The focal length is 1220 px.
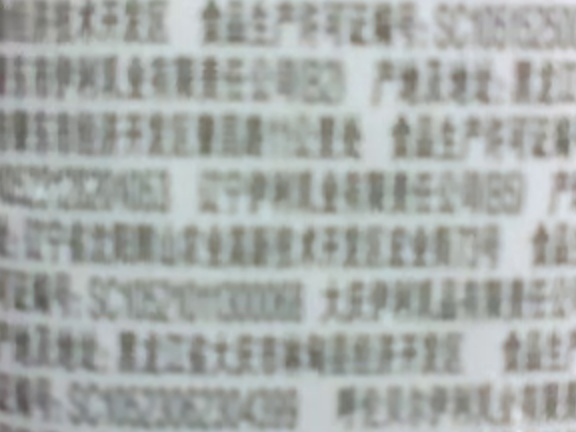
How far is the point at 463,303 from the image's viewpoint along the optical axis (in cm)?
7.0

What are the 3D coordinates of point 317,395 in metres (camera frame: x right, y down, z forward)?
(0.002, 0.010, 0.069)

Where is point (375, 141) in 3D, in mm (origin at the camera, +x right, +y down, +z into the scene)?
(5, -4, 69)

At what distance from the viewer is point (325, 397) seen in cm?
6.9

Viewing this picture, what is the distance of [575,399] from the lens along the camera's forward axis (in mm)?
71

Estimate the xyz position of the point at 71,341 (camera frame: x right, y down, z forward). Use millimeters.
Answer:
(-12, 7, 68)

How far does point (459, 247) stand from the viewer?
0.070 meters

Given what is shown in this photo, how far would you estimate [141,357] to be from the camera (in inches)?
2.68

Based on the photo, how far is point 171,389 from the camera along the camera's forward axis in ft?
0.224

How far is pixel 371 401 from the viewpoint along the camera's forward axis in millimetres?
69

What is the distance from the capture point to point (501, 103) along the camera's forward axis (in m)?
0.070

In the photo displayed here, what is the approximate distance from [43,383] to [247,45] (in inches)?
0.87

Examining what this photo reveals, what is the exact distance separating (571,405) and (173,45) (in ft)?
0.101

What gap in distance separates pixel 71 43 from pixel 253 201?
1.3 centimetres

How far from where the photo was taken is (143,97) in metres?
0.067
